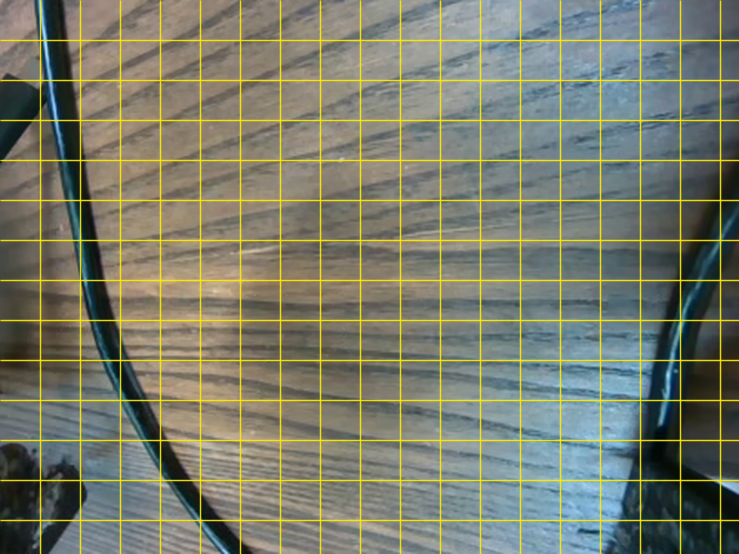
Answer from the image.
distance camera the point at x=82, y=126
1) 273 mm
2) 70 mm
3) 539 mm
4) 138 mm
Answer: 4
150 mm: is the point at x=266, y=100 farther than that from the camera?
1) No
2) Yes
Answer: 1
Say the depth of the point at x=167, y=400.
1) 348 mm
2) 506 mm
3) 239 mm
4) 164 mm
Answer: 4
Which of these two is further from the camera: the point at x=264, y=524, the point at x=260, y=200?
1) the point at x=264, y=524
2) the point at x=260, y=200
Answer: 1
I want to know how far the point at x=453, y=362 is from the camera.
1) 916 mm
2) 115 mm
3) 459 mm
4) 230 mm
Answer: 2
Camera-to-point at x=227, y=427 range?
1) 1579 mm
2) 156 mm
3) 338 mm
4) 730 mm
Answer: 2
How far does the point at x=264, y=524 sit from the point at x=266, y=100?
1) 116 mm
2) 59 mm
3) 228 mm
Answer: 1
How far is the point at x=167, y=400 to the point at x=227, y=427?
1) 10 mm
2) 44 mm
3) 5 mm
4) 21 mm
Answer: 4
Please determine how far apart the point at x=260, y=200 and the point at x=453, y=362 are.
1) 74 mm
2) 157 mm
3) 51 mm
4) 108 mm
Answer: 3
